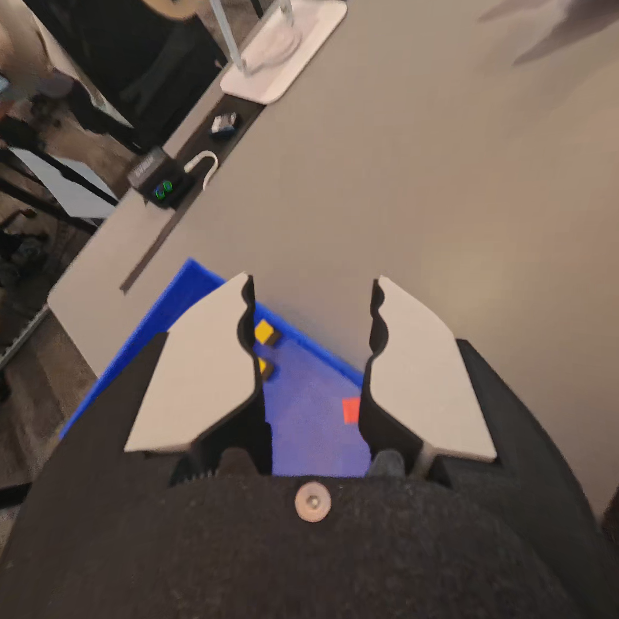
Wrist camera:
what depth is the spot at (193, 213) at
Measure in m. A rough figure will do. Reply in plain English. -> From where the picture was taken, the spot at (193, 213) is about 0.47 m away.
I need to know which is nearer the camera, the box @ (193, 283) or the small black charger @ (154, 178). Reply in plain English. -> Between the box @ (193, 283) and the small black charger @ (154, 178), the one closer to the camera is the box.
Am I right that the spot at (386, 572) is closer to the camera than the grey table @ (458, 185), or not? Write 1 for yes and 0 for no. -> 1
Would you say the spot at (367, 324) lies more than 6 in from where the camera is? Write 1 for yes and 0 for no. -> 1
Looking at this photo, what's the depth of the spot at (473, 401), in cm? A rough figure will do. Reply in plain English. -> The estimated depth of the spot at (473, 401) from the camera is 7 cm.
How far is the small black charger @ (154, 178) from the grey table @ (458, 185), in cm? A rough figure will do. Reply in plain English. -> The grey table @ (458, 185) lies at a distance from the small black charger @ (154, 178) of about 43 cm.
